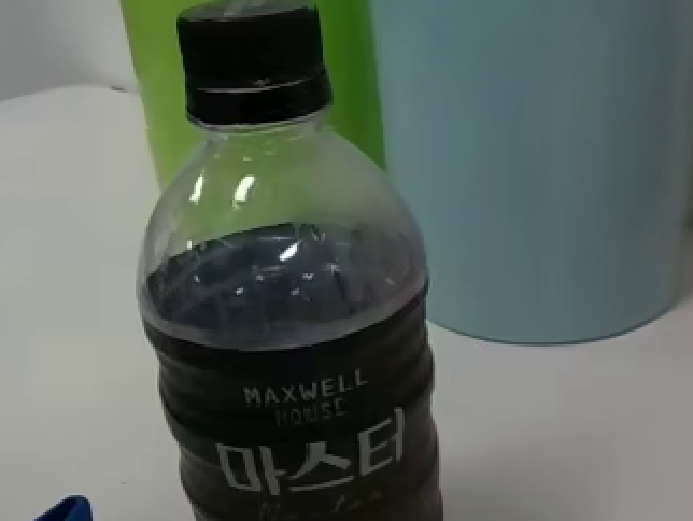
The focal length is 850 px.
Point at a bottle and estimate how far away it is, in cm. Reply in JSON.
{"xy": [283, 306], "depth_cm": 17.4}
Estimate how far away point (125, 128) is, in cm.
78.1
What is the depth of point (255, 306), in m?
0.174
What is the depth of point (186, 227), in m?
0.179
